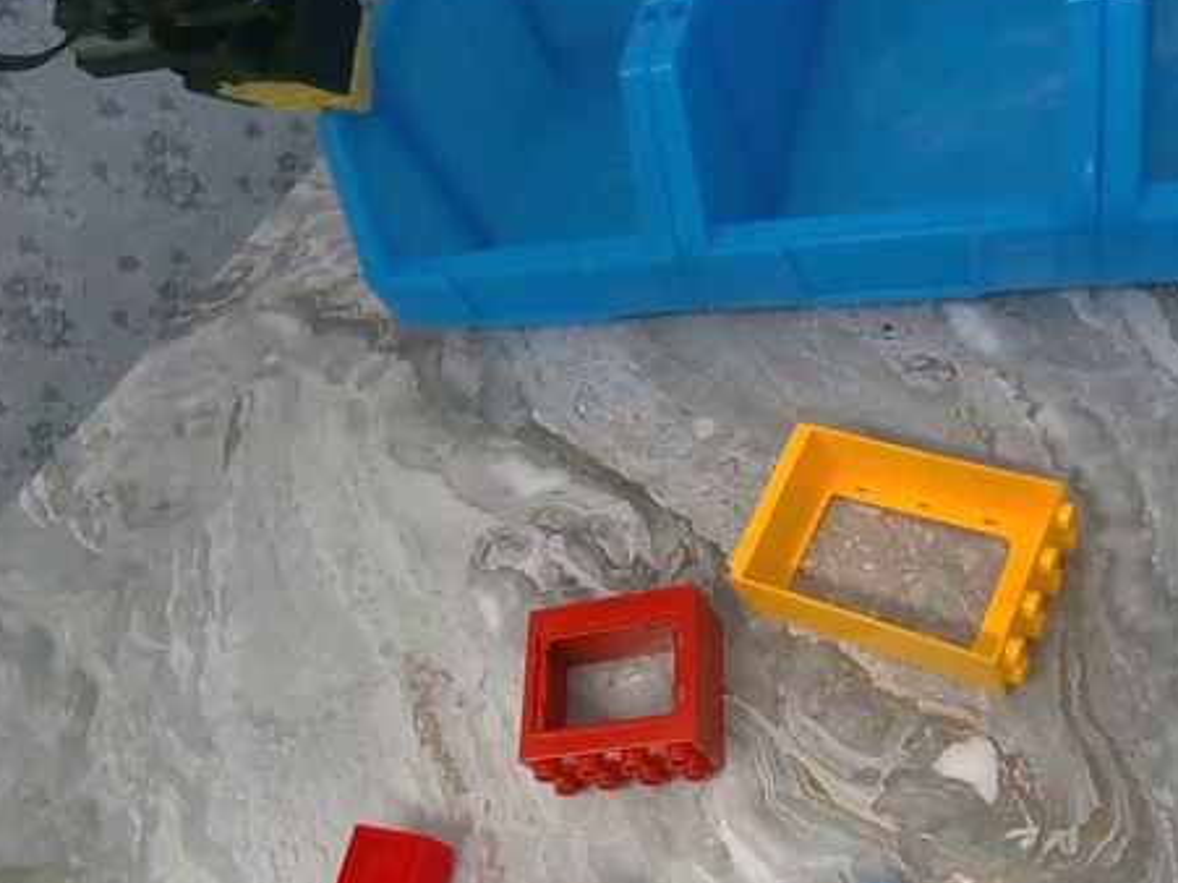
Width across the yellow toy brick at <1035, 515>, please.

70 mm

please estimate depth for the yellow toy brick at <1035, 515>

335 mm

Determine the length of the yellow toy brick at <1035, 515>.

101 mm

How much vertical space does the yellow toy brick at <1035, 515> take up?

33 mm

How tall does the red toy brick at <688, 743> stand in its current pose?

32 mm

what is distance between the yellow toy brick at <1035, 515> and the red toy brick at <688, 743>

136 mm

